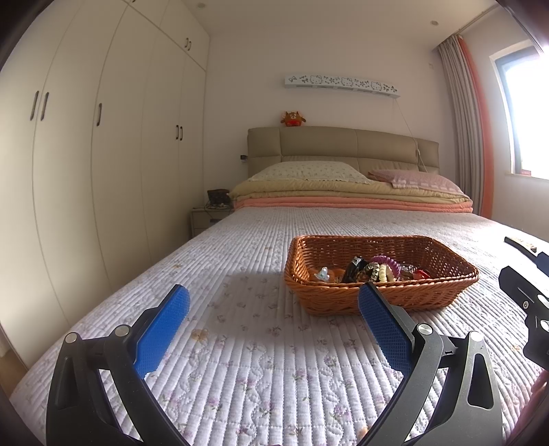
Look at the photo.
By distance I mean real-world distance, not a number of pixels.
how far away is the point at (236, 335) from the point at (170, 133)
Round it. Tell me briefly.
approx 5 feet
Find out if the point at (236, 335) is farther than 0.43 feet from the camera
yes
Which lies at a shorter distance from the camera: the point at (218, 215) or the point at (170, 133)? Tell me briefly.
The point at (170, 133) is the nearer one.
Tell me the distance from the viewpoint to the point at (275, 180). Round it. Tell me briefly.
It's 4 feet away.
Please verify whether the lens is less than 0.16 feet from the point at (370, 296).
no
